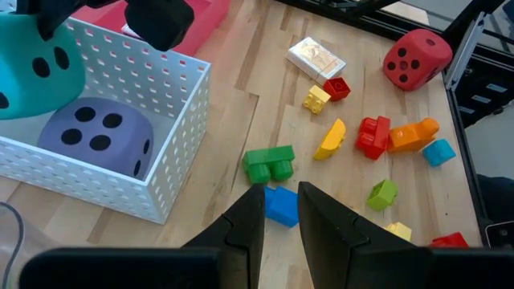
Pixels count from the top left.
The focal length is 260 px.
The green brick @ (381, 199): how wide in inches? Answer: 1.2
how long is the green brick @ (381, 199)
In inches, please. Answer: 1.7
